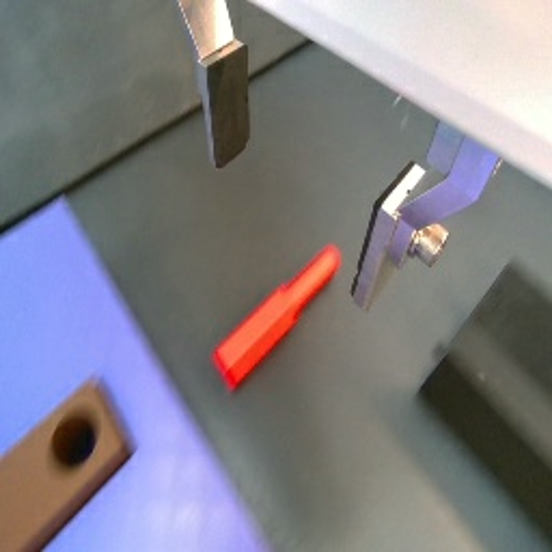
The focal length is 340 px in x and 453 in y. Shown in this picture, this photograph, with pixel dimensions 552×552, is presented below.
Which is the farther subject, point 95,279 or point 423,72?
point 95,279

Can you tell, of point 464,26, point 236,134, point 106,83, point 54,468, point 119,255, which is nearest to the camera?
point 464,26

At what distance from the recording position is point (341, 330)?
23.4 centimetres

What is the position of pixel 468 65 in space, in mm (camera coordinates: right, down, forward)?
(36, -29, 61)

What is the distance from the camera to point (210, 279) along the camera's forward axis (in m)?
0.25

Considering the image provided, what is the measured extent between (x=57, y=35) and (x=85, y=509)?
269mm

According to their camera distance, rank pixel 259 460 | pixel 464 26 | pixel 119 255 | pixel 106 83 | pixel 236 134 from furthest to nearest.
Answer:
1. pixel 106 83
2. pixel 119 255
3. pixel 259 460
4. pixel 236 134
5. pixel 464 26

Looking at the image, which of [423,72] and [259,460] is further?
[259,460]

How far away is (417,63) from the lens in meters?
0.07

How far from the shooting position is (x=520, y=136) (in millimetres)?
59

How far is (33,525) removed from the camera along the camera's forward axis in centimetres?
12.4

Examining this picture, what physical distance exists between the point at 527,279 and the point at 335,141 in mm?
178

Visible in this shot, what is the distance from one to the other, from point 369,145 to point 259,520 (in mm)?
257

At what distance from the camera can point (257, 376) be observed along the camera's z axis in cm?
21.8

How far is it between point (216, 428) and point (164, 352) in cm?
5.3

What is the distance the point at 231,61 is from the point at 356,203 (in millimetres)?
166

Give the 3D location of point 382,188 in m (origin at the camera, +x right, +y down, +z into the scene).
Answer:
(0.099, -0.059, 0.295)

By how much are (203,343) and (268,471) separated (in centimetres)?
7.4

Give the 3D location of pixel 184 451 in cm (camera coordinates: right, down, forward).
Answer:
(-3.7, 5.6, 14.6)

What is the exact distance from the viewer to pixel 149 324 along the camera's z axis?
0.762 feet

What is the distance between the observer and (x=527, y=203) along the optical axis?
0.29 metres

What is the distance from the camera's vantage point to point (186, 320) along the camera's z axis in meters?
0.23

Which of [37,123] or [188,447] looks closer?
[188,447]
